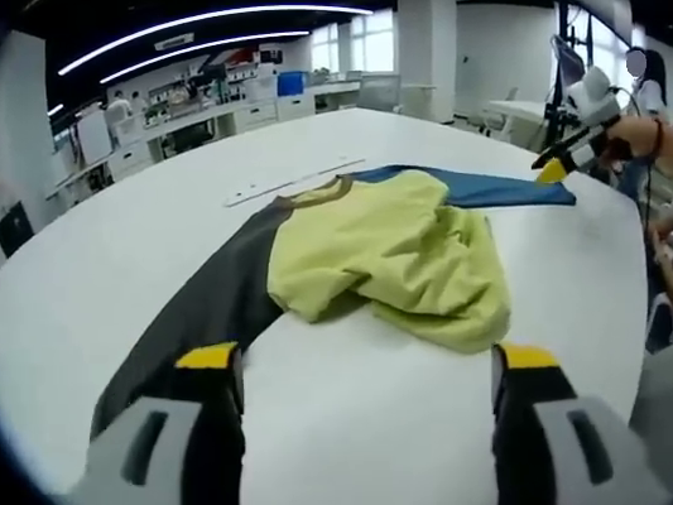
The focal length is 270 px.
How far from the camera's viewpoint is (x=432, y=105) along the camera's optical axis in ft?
11.930

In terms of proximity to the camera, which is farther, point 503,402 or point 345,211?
point 345,211

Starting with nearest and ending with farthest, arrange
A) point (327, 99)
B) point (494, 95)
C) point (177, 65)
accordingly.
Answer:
point (327, 99), point (494, 95), point (177, 65)

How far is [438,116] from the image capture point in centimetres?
385.5

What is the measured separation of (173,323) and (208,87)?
5970 mm

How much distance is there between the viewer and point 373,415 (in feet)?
0.522

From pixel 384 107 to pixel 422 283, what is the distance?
2682 mm

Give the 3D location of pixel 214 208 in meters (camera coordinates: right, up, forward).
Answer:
(-0.215, 0.072, 0.425)

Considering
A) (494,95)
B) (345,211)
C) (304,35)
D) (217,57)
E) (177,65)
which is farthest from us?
(304,35)

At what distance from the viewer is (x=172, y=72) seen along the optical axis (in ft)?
13.697

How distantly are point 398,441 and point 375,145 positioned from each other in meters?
0.620

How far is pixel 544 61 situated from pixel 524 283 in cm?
497.4

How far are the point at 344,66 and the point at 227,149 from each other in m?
6.225

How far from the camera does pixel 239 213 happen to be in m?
0.400

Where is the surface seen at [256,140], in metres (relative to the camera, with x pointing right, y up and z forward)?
(-0.260, 0.349, 0.769)

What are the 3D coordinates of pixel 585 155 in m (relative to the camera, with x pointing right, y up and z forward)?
(0.330, 0.126, 0.220)

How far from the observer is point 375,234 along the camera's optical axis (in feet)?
0.848

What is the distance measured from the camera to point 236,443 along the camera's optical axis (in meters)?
0.071

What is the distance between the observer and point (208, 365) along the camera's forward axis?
0.295 ft

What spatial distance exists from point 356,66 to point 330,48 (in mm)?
1060

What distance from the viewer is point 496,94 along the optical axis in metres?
3.523

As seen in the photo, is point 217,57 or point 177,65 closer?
point 177,65

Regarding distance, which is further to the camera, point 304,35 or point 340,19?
point 304,35
